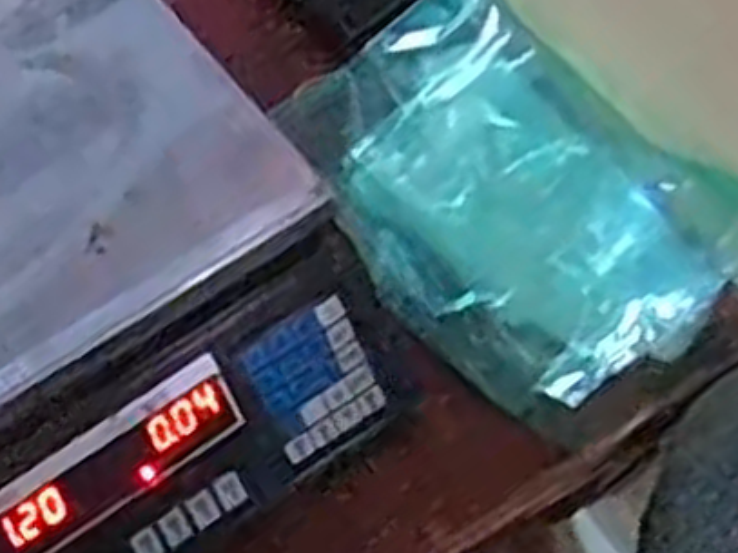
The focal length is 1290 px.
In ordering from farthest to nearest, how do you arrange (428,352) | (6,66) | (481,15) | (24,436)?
1. (481,15)
2. (428,352)
3. (6,66)
4. (24,436)

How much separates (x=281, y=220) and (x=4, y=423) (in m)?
0.157

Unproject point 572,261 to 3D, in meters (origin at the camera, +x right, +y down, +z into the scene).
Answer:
(0.100, -0.007, 0.683)

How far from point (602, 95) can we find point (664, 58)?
2.13 inches

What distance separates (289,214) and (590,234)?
17.1cm

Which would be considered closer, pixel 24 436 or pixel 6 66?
pixel 24 436

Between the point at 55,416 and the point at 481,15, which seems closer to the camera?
the point at 55,416

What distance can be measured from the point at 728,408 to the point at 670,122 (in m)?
0.143

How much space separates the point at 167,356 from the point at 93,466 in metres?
0.061

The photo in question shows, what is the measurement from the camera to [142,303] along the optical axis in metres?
0.574

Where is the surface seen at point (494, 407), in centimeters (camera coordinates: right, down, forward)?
(6.2, 6.7, 67.4)

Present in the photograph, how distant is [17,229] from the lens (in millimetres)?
579

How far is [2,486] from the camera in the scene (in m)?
0.552

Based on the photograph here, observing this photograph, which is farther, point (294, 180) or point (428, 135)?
point (428, 135)

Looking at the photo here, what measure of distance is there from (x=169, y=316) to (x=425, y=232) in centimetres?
17.7

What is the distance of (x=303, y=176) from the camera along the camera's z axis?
2.002 ft

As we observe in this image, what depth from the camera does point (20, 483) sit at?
556 mm

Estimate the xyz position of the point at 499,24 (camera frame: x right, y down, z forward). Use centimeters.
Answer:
(6.9, -13.8, 74.4)

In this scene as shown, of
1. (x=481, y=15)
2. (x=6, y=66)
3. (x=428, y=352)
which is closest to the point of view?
(x=6, y=66)

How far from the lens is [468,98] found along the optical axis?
736 millimetres

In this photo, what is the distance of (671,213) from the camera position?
702mm

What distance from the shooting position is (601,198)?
2.268ft

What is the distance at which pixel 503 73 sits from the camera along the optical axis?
0.742m
